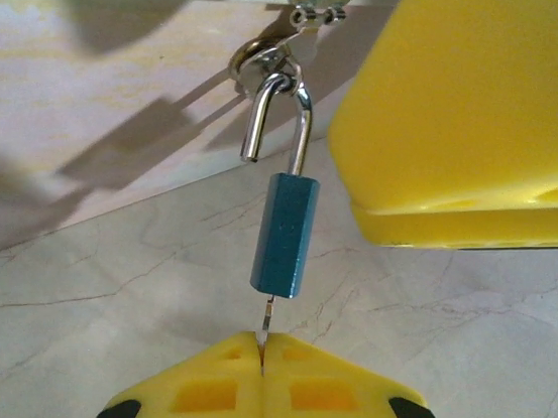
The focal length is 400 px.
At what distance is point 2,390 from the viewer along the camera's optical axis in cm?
7.8

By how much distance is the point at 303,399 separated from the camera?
7.2cm

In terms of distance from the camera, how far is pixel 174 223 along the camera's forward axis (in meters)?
0.120

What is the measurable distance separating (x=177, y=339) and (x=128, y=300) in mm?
16

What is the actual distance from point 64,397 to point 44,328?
0.63 inches

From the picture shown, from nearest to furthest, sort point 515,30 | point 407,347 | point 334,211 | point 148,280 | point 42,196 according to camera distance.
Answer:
point 515,30 < point 42,196 < point 148,280 < point 407,347 < point 334,211

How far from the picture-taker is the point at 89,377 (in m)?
0.087

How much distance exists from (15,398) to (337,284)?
9.7cm

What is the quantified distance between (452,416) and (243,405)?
100 mm

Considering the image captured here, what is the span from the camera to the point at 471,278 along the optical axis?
179 mm

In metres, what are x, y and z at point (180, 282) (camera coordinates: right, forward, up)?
(-0.028, 0.110, -0.021)

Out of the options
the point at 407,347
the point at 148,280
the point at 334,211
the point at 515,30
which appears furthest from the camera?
the point at 334,211

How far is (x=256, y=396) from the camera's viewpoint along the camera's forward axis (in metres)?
0.065

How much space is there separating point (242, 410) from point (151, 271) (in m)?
0.057

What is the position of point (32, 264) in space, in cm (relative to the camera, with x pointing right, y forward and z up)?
(-6.0, 9.4, -1.4)

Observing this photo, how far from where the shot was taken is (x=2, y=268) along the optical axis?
90mm

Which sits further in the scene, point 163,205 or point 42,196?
point 163,205

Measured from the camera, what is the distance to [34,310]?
0.291 ft

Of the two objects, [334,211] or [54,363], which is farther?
[334,211]

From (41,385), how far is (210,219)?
64 mm

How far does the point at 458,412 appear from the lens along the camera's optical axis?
0.440 feet

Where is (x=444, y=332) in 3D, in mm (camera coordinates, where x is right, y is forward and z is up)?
(62, 152, -47)

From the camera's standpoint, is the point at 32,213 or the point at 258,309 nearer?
the point at 32,213
